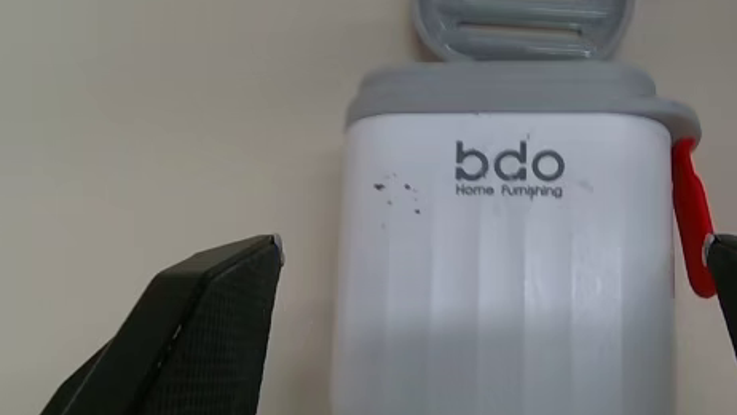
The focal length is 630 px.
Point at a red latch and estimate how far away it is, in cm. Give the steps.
Pixel: (689, 193)
Edges: (680, 142), (709, 297)
Apparent span = sqrt((709 - 680)^2 + (297 - 142)^2) = 158 px
Actual span ≈ 2.9 cm
Distance from the camera = focal length * actual span / apparent span = 630 * 2.9 / 158 = 11.6 cm
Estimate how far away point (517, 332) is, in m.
0.098
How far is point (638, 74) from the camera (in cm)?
10.9
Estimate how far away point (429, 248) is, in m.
0.103
